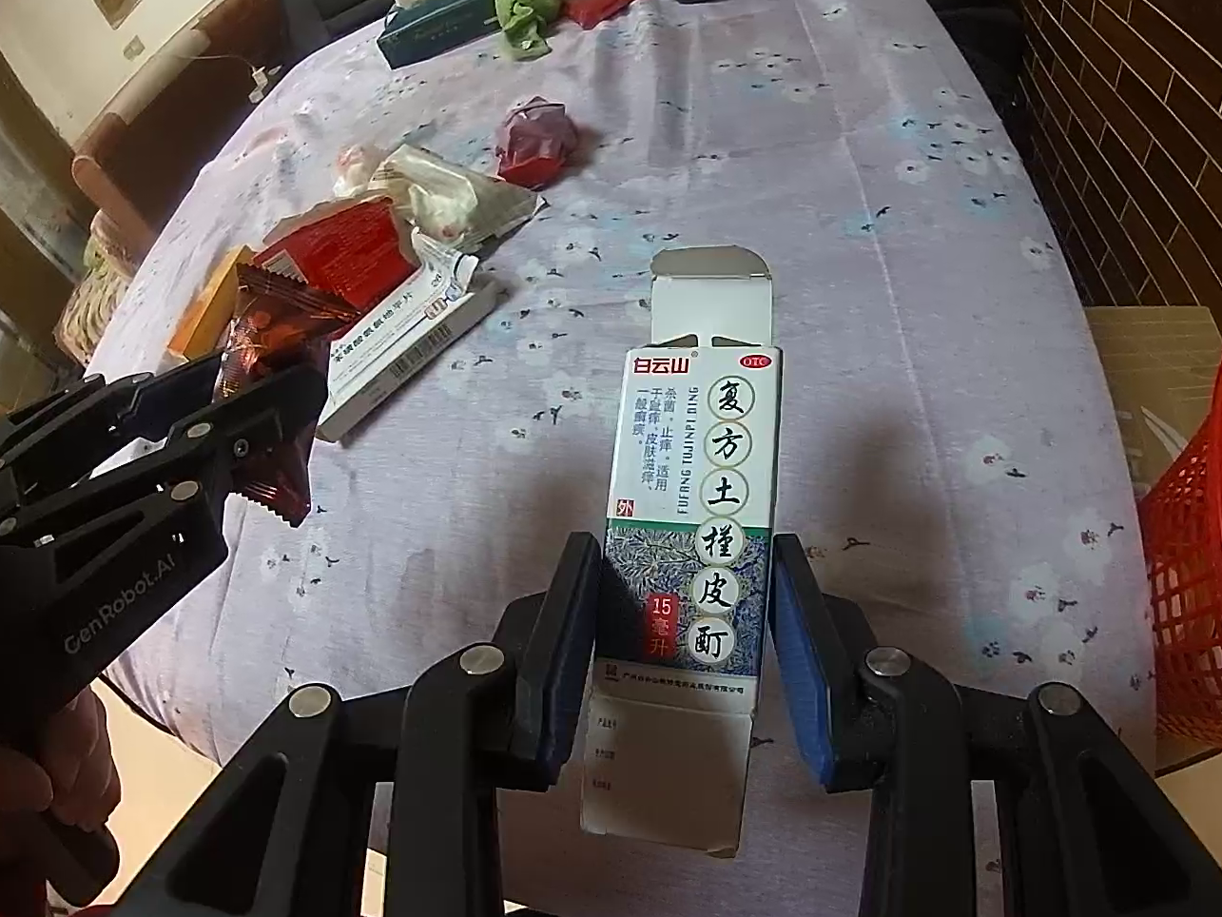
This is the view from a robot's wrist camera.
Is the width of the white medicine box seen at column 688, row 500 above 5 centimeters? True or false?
false
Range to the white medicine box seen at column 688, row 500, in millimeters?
112 millimeters
